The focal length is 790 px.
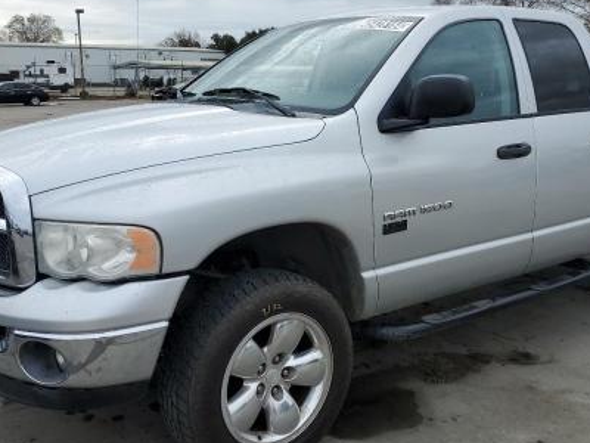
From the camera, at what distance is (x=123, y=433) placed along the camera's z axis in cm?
372

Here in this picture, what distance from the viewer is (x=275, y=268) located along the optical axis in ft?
11.4

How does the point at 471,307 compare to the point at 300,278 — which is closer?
the point at 300,278

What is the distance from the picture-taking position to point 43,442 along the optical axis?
365 centimetres

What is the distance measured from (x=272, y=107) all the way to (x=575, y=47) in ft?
6.81

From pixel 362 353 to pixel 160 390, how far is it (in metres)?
1.88

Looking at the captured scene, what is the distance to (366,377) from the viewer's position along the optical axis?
430 cm

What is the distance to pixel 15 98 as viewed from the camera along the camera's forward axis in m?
47.9

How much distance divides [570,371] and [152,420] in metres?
2.25

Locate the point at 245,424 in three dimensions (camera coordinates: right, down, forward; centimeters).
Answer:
(-19, 80, 313)

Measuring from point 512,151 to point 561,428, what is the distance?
136 centimetres

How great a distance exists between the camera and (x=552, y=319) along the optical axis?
17.1ft

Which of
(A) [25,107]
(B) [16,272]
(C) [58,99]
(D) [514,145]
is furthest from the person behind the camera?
(C) [58,99]

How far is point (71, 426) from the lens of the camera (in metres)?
3.81

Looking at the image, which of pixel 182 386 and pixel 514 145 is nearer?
pixel 182 386

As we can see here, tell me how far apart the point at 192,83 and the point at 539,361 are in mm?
2574

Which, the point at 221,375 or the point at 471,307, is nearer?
the point at 221,375

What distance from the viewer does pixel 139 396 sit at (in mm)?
2932

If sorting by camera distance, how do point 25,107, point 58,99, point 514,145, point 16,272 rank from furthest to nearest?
point 58,99 > point 25,107 > point 514,145 > point 16,272

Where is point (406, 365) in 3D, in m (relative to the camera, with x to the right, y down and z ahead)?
(0.63, 0.82, 4.47)

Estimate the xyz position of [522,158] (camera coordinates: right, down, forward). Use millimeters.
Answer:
(1172, -322, 4019)

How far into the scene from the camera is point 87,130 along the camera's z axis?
3383 millimetres

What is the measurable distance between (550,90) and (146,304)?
269 cm
